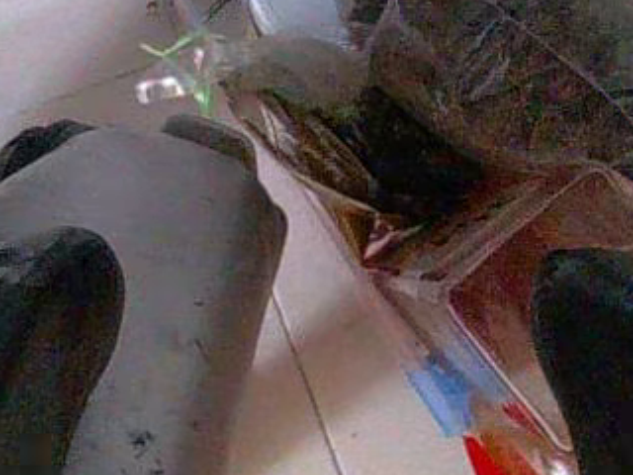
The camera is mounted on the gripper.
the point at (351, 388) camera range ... 0.572 m
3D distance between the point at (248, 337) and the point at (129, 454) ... 0.057 m
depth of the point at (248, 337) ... 0.165 m
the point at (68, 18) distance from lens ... 0.539 m
